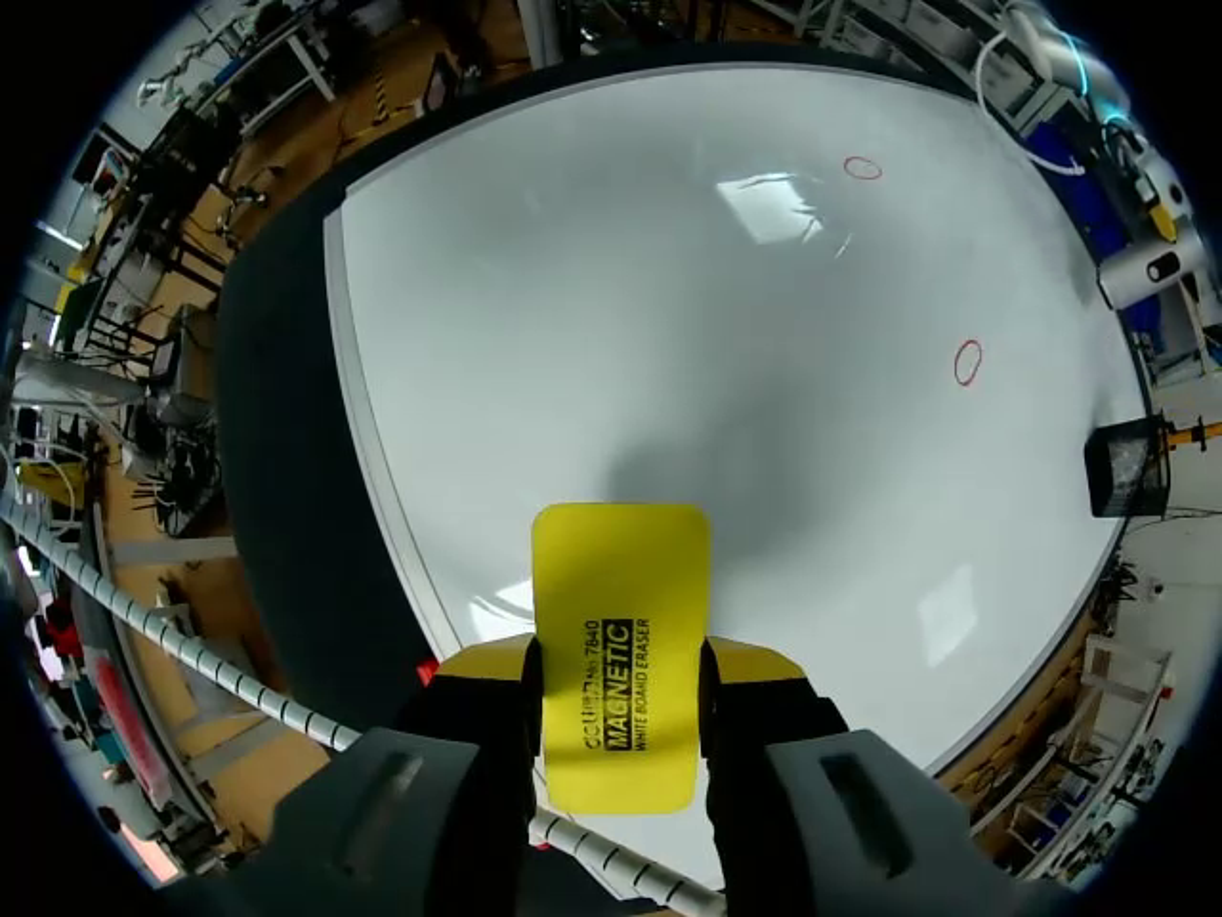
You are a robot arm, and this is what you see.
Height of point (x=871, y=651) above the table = 0.0 inches
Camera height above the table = 7.1 inches
